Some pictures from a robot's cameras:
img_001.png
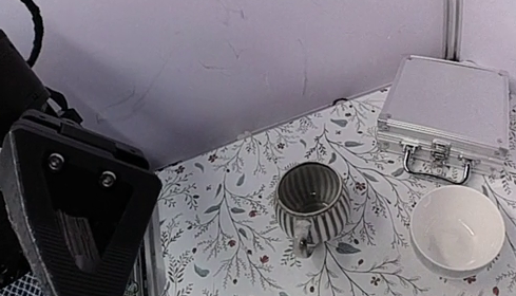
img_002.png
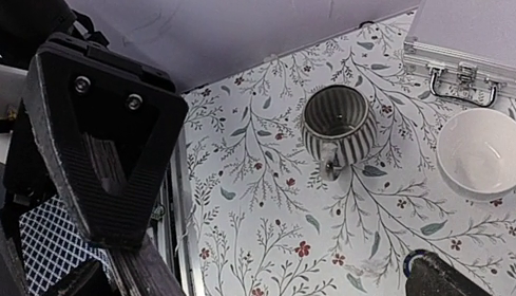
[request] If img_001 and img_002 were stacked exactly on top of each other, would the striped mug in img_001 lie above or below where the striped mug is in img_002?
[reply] below
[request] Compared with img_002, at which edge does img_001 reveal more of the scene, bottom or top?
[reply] top
